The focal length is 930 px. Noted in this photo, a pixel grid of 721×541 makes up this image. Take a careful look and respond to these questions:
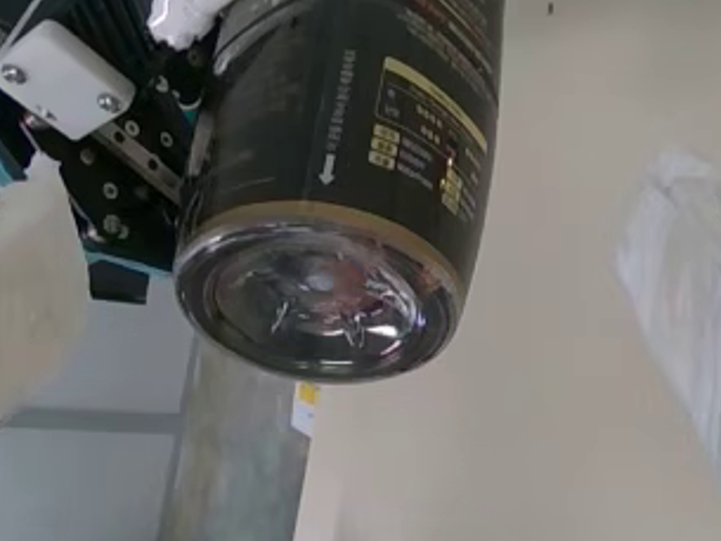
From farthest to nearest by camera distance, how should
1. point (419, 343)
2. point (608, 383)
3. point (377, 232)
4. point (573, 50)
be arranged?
1. point (573, 50)
2. point (608, 383)
3. point (419, 343)
4. point (377, 232)

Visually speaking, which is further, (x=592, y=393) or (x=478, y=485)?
(x=478, y=485)

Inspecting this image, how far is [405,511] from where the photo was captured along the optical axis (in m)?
0.57

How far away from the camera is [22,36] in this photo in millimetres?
271

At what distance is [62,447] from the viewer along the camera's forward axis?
9.250 ft

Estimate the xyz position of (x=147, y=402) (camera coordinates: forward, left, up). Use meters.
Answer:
(2.916, 0.650, -0.404)

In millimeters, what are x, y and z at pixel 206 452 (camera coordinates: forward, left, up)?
(2824, 454, -539)

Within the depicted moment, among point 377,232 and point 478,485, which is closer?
point 377,232

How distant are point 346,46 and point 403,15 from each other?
0.02 meters

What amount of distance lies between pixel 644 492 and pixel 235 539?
230.8cm

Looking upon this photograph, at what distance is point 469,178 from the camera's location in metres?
0.20

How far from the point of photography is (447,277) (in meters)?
0.19

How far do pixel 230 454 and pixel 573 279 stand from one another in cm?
230.9

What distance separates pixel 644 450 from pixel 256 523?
218.3 centimetres

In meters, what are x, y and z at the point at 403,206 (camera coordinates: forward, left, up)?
(0.185, -0.009, 0.013)

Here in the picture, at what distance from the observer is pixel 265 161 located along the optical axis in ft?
0.62

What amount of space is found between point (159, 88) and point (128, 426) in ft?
9.01

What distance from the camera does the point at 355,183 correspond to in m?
0.18

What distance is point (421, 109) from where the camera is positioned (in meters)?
0.20

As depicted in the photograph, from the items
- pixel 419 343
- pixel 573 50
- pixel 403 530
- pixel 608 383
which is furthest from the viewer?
pixel 403 530

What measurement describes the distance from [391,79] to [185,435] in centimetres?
290.0

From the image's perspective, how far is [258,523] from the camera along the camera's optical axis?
2.47 m
